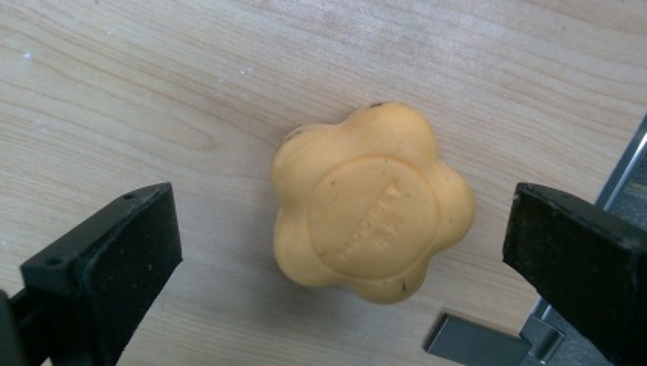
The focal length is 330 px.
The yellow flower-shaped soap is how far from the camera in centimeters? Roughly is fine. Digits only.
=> 9
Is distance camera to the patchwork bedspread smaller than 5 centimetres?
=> patchwork bedspread not visible
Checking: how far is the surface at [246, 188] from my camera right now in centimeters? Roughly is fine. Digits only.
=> 13
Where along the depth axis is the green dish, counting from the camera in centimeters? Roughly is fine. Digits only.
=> not in this picture
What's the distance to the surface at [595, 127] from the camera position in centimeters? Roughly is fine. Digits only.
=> 12
